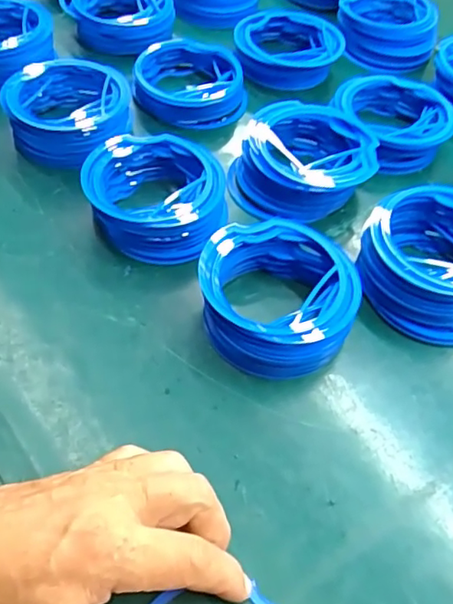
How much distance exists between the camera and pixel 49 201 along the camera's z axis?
44.0 cm

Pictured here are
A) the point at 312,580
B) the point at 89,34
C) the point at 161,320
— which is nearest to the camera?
the point at 312,580

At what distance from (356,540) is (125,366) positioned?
0.549 ft

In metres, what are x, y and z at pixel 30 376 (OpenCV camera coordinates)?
(-0.121, 0.046, 0.348)

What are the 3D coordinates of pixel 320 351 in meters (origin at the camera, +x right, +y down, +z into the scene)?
(0.057, 0.030, 0.352)

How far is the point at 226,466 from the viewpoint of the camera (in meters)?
0.326

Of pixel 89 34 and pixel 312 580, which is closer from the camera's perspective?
pixel 312 580

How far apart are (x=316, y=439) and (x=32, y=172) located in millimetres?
303

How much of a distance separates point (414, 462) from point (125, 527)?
0.179 m

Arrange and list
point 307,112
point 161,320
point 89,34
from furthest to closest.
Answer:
1. point 89,34
2. point 307,112
3. point 161,320

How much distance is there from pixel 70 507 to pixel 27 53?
41.4cm

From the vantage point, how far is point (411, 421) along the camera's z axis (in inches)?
13.87

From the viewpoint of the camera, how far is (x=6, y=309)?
0.378 m

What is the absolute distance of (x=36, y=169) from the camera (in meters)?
0.460

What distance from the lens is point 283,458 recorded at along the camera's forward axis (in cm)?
33.0

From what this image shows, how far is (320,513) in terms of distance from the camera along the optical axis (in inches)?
12.29

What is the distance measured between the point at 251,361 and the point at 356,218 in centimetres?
16.8

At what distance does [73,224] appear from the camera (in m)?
0.425

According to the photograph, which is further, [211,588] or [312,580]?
[312,580]

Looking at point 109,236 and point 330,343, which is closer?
point 330,343

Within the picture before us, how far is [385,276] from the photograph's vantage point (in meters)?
0.388

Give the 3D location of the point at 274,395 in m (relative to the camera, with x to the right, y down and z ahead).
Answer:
(0.030, 0.058, 0.359)

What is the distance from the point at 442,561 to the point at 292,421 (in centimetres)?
10.7
